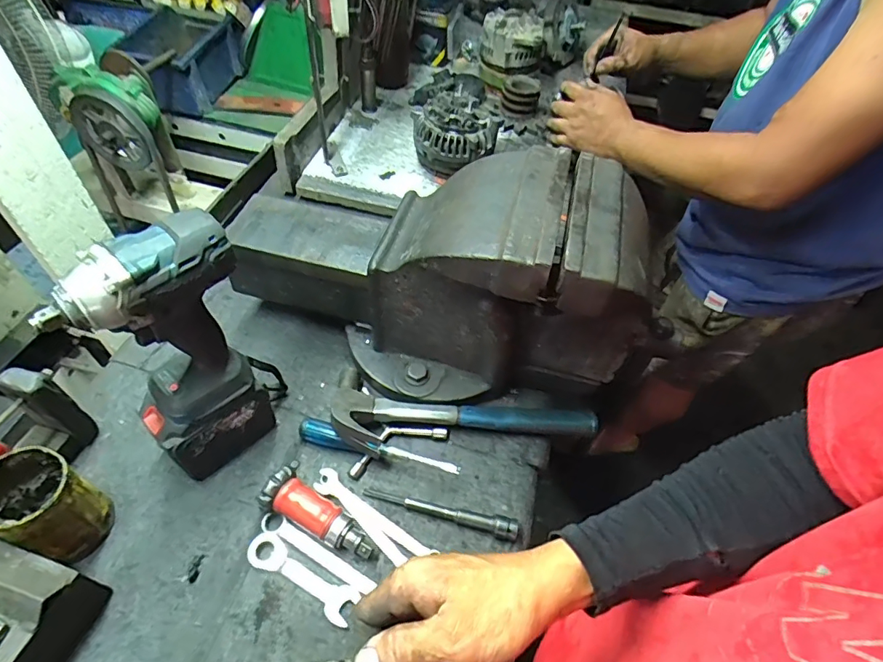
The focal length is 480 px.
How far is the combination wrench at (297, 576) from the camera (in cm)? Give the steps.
Opposite edges: (246, 552), (347, 622)
Physical size across the line of sight ≈ 12.6 cm
Size in pixels = √((347 − 246)² + (622 − 552)²) = 123 px
Depth = focal length × physical size / size in pixels = 480 × 12.6 / 123 = 49.2 cm
